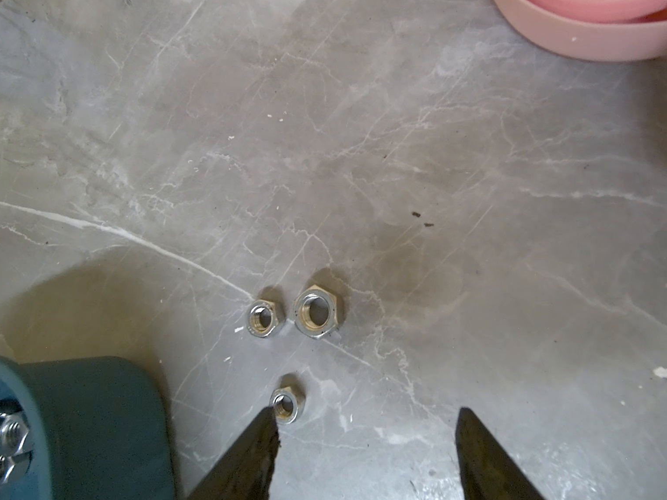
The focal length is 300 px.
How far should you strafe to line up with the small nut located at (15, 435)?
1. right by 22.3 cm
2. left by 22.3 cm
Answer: 2.
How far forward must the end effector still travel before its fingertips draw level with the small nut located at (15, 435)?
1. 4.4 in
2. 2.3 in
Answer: 2.
